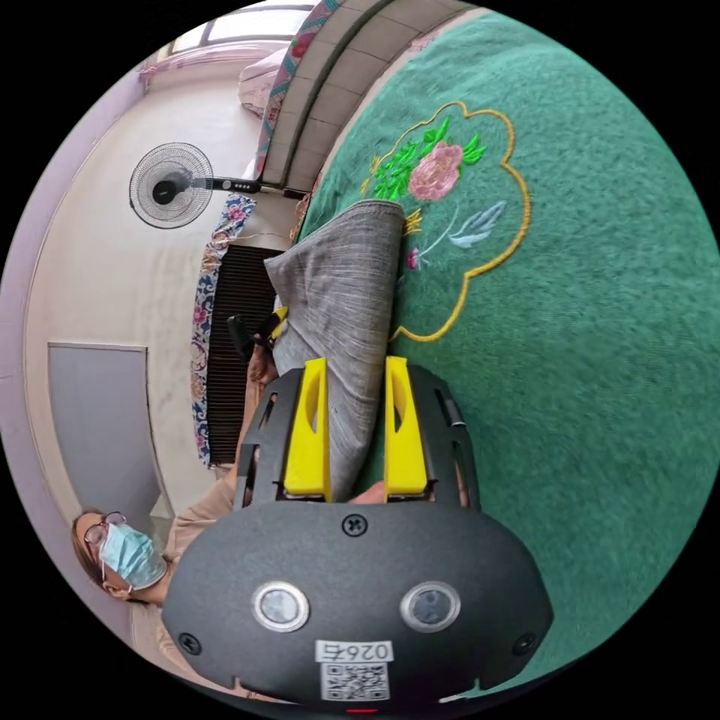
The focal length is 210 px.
the spot at pixel (x=316, y=212) depth:
65.4 cm
depth to the spot at pixel (x=214, y=412):
147.2 cm
farthest of the spot at pixel (x=367, y=178) and the spot at pixel (x=511, y=375):
the spot at pixel (x=367, y=178)
nearest pick (the spot at pixel (x=469, y=522), the spot at pixel (x=414, y=280)):
the spot at pixel (x=469, y=522)
depth of the spot at pixel (x=255, y=277):
150.0 cm
the spot at pixel (x=316, y=212) → the spot at pixel (x=367, y=178) length:
43.7 cm
